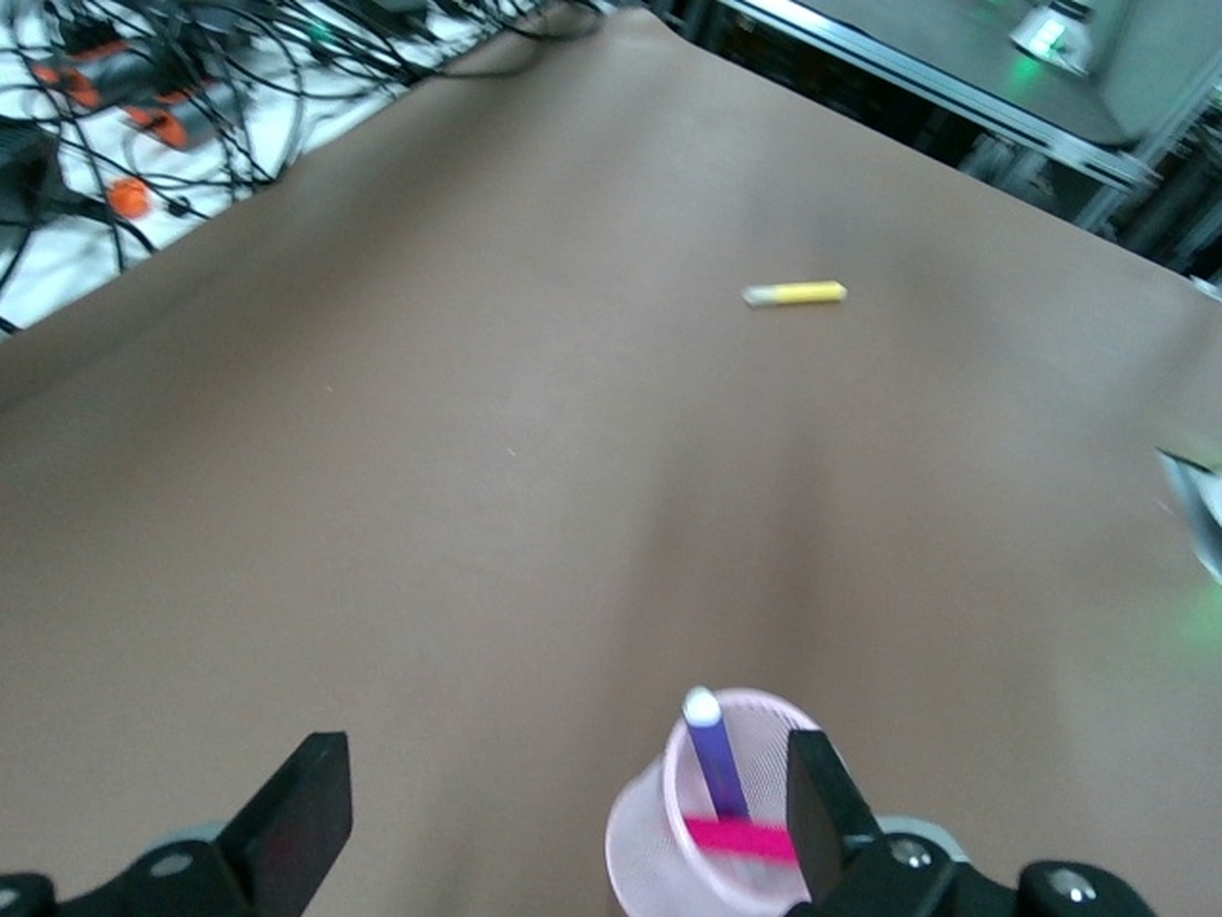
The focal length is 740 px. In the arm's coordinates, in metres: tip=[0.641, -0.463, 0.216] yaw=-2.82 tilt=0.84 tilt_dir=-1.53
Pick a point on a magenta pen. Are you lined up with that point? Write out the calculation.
Magenta pen: at (736, 833)
Spot straight below the gripper: below the picture
Gap right in the picture ≈ 0.114 m
Gap up in the picture ≈ 0.029 m
Picture right, in the arm's axes = (cos(yaw), sin(yaw)) = (cos(-2.82), sin(-2.82)) = (-0.949, -0.316)
Picture up, in the arm's axes = (-sin(yaw), cos(yaw)) = (0.316, -0.949)
Move = gap right × picture right + gap up × picture up = 0.114 × (-0.949, -0.316) + 0.029 × (0.316, -0.949) = (-0.099, -0.064) m
Goal = tip + move = (0.641, -0.463) + (-0.099, -0.064) = (0.542, -0.527) m
Distance to move = √((-0.099)² + (-0.064)²) = 0.118 m
Lined up (within 0.02 m)? 0.118 ≥ 0.02, so no
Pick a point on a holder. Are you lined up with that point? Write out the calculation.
Holder: at (652, 853)
Spot straight below the gripper: below the picture
Gap right in the picture ≈ 0.079 m
Gap up in the picture ≈ 0.023 m
Picture right, in the arm's axes = (cos(yaw), sin(yaw)) = (cos(-2.82), sin(-2.82)) = (-0.949, -0.316)
Picture up, in the arm's axes = (-sin(yaw), cos(yaw)) = (0.316, -0.949)
Move = gap right × picture right + gap up × picture up = 0.079 × (-0.949, -0.316) + 0.023 × (0.316, -0.949) = (-0.068, -0.047) m
Goal = tip + move = (0.641, -0.463) + (-0.068, -0.047) = (0.573, -0.510) m
Distance to move = √((-0.068)² + (-0.047)²) = 0.083 m
Lined up (within 0.02 m)? 0.083 ≥ 0.02, so no
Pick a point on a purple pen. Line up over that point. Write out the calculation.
Purple pen: at (716, 757)
Spot straight below the gripper: below the picture
Gap right in the picture ≈ 0.099 m
Gap up in the picture ≈ 0.054 m
Picture right, in the arm's axes = (cos(yaw), sin(yaw)) = (cos(-2.82), sin(-2.82)) = (-0.949, -0.316)
Picture up, in the arm's axes = (-sin(yaw), cos(yaw)) = (0.316, -0.949)
Move = gap right × picture right + gap up × picture up = 0.099 × (-0.949, -0.316) + 0.054 × (0.316, -0.949) = (-0.077, -0.083) m
Goal = tip + move = (0.641, -0.463) + (-0.077, -0.083) = (0.564, -0.546) m
Distance to move = √((-0.077)² + (-0.083)²) = 0.113 m
Lined up before moving (within 0.02 m)? 0.113 ≥ 0.02, so no
